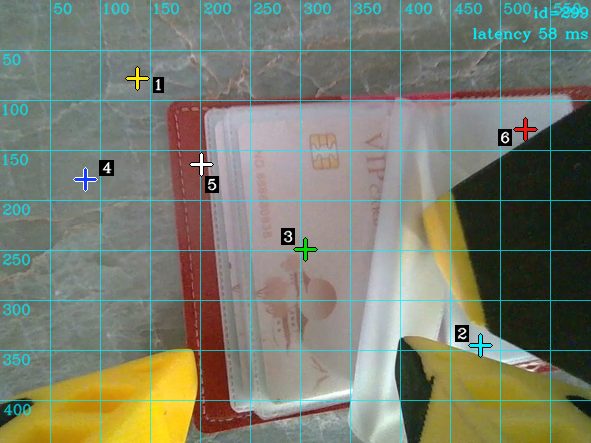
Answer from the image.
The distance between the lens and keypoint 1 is 5 inches.
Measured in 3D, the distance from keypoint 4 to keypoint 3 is 3 inches.
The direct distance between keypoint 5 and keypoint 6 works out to 5 inches.
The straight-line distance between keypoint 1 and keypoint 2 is 6 inches.
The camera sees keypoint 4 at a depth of 5 inches.
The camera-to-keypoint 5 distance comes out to 5 inches.
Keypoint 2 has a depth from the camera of 5 inches.
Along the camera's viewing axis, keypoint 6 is 5 inches out.
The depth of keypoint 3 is 4 inches.
